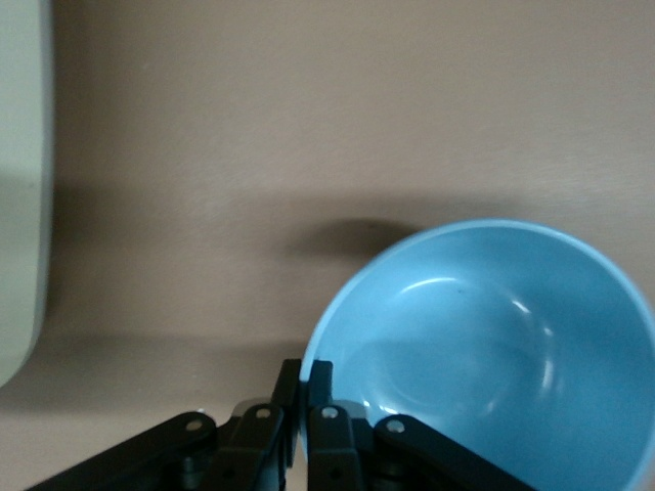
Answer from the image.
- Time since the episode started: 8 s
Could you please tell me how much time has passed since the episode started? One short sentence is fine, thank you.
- 8 seconds have passed since the episode started.
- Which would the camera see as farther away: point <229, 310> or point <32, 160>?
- point <229, 310>
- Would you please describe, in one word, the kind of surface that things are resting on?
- Tabletop
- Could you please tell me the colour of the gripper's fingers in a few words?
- They are black.
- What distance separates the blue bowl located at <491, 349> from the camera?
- 0.184 meters
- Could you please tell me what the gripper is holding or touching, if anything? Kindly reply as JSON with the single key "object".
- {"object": "bowl"}
